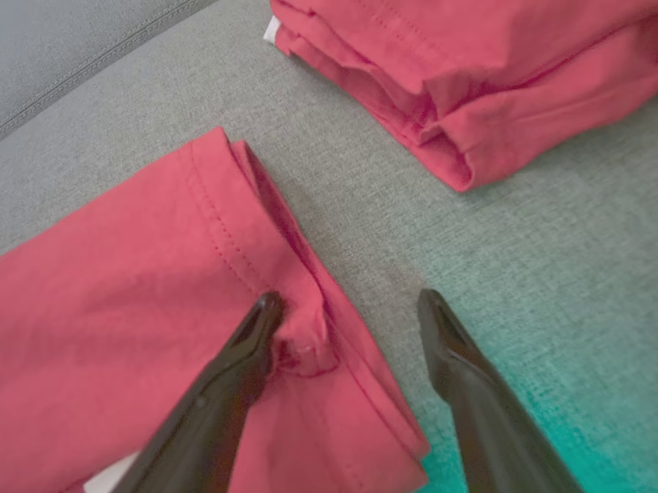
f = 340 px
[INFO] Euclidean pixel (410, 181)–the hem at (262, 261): 6 cm
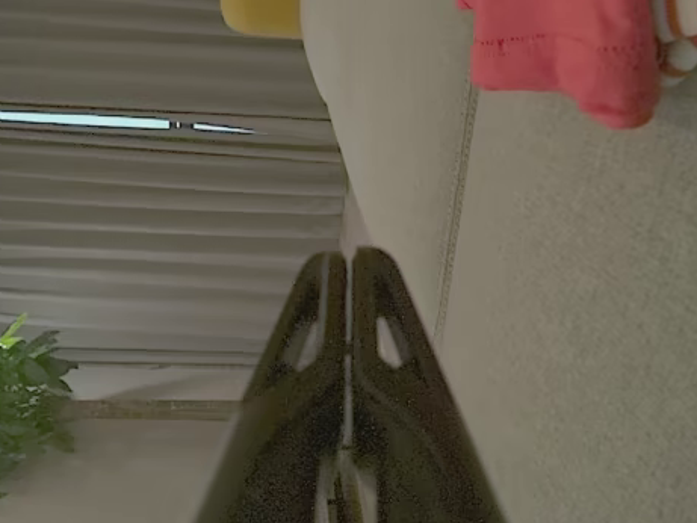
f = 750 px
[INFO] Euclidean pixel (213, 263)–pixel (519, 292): 391 cm
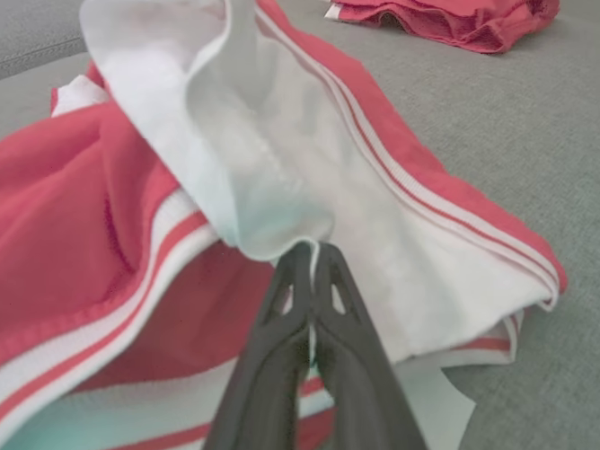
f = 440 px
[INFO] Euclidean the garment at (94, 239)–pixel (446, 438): 11 cm
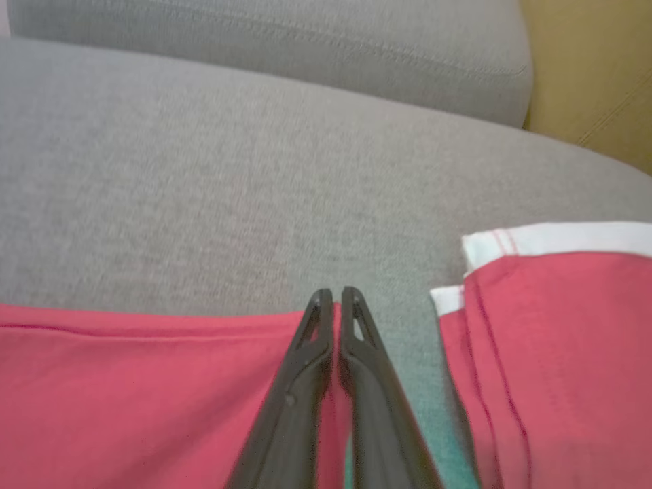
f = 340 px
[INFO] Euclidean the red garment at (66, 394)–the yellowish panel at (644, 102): 44 cm
